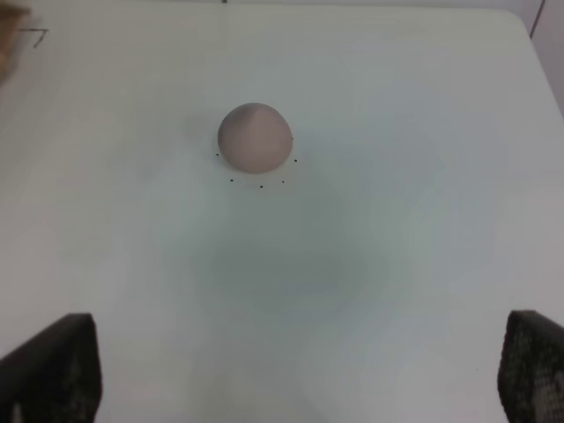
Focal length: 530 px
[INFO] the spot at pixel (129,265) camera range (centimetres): 41.5
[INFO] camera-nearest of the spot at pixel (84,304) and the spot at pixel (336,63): spot at pixel (84,304)
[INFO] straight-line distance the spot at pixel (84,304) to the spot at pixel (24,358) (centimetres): 32.0
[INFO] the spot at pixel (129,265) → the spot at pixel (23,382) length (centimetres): 33.7
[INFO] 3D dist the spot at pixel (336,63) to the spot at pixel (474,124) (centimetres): 16.5
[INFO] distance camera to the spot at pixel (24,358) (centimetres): 9.4
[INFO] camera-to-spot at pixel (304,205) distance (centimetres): 45.6
